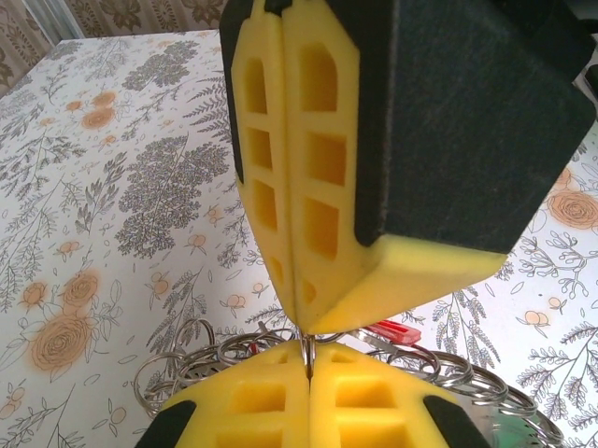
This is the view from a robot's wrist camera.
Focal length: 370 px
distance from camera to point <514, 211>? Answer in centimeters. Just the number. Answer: 6.3
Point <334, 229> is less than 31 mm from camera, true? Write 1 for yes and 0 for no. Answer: 0
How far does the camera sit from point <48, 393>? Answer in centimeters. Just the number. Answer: 23.9
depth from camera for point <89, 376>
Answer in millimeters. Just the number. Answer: 243
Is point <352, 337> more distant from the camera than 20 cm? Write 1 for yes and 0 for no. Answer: 1
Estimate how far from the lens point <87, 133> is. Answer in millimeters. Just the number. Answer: 418
